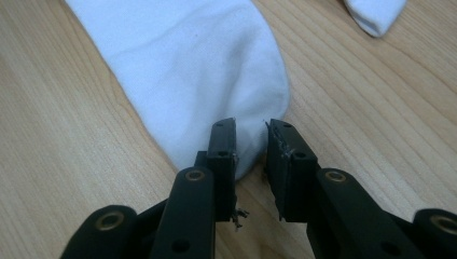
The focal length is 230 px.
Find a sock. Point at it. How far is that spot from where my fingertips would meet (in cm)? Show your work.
Where the fingertips would meet: pixel (246, 147), depth ≈ 11.2 cm
Sock: pixel (189, 51), depth ≈ 11.5 cm
Forward = object depth - fingertip depth = 11.5 - 11.2 = 0.3 cm
Right of the fingertips ≈ -2.8 cm
Down from the fingertips ≈ -4.7 cm
Total distance = √(forward² + right² + down²) = √(0.3² + (-2.8)² + (-4.7)²) = 5.5 cm
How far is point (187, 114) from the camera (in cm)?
9.8
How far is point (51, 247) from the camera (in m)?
0.10
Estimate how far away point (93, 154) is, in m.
0.12
